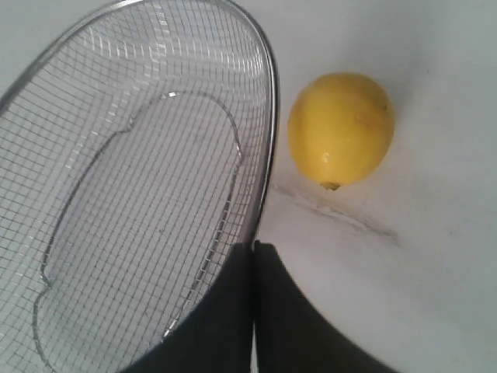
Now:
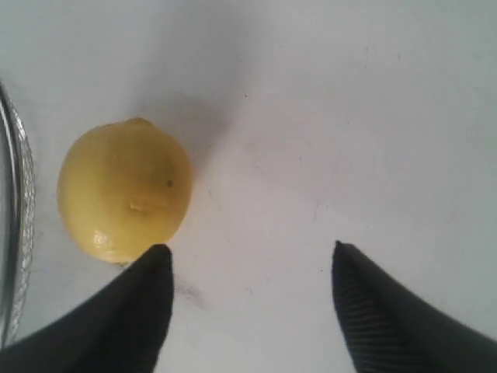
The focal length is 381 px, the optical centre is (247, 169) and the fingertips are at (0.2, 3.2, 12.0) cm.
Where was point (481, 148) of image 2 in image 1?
out of view
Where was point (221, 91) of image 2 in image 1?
[406, 67]
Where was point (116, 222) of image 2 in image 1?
[345, 133]
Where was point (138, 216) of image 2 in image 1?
[362, 125]
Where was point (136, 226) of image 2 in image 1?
[359, 134]
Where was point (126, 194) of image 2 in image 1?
[353, 110]
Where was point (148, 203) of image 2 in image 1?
[369, 118]
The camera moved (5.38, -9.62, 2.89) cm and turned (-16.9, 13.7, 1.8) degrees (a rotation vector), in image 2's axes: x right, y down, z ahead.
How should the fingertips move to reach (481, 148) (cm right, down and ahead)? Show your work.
Match in image 1: out of view, so can't triangulate
Depth ≈ 18.7 cm
Right of the camera ≈ 11.3 cm
Down from the camera ≈ -1.0 cm
Offset = (right, down, depth) - fingertips = (11.3, -1.0, 18.7) - (0.2, 3.2, 12.0) = (11.1, -4.2, 6.7) cm
Between the fingers? no
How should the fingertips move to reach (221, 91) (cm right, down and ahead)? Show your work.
Match in image 1: (406, 67)
Lens distortion: small
With the camera's turn undone = (406, 67) rotated by (16.9, -13.7, -1.8) degrees = (315, -60)
Disparity in y = -60 - 91 = -151 px
Pixels from centre = -60 - 169 = -229 px
Depth = (focal length · move down - pixels from centre · move ahead) / disparity = (381 · (-9.62) - (-229) · 2.89) / (-151) = (-3665.22 - (-661.81)) / (-151) = -3003.41 / (-151) = 19.9 cm
Right of the camera = (x - centre x) · depth / focal length = (221 - 247) · 19.9 / 381 = -1.4 cm
Down from the camera = (y - centre y) · depth / focal length = (91 - 169) · 19.9 / 381 = -4.1 cm
Offset = (right, down, depth) - fingertips = (-1.4, -4.1, 19.9) - (0.2, 3.2, 12.0) = (-1.6, -7.3, 7.9) cm
Between the fingers? no
